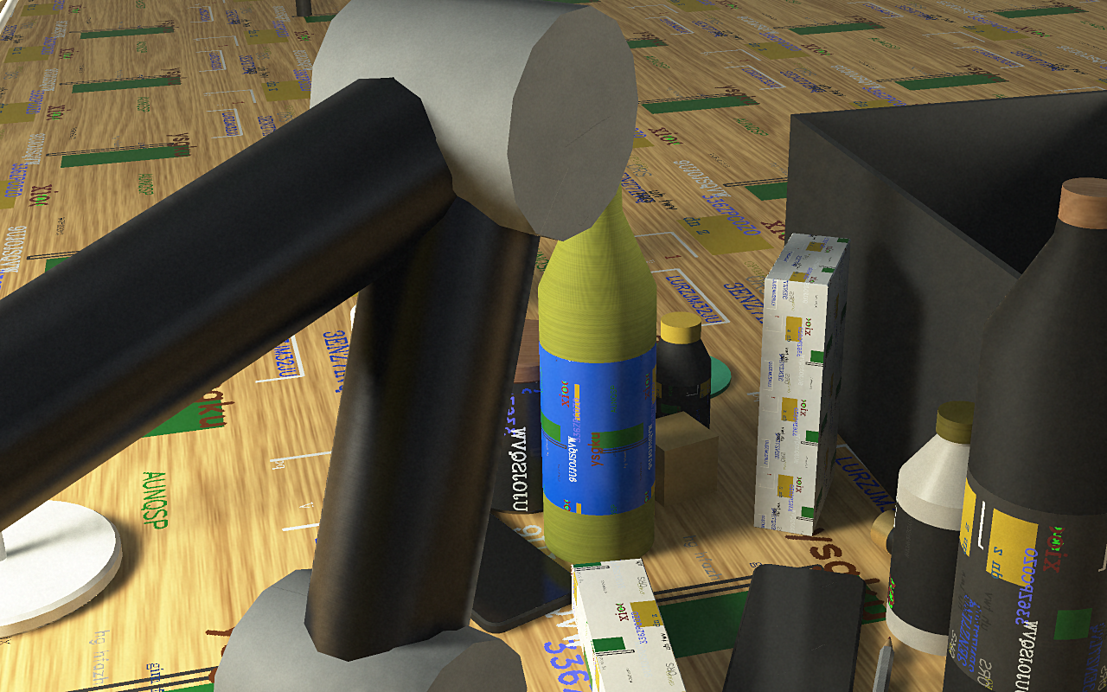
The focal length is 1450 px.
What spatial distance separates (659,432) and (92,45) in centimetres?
175.2

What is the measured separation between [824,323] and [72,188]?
3.672 feet

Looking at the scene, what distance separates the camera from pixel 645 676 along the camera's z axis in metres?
0.80

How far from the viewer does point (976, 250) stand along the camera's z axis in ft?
2.87

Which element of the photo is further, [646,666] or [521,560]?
[521,560]

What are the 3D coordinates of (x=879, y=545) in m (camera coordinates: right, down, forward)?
(0.219, 0.134, 0.973)

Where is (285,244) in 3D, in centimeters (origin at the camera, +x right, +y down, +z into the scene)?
(-9.5, -3.6, 51.2)

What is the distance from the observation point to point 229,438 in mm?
1143

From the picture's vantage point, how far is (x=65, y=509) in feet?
3.35

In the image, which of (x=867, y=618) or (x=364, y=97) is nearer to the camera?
(x=364, y=97)

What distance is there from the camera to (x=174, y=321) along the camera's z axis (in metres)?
0.50

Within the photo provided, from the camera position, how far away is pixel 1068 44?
7.627 feet

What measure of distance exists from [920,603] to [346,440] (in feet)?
1.43

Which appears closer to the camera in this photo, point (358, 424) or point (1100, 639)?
point (358, 424)

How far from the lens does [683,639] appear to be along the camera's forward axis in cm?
89.0

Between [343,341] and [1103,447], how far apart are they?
76.3 centimetres

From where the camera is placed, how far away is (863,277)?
1.05 metres
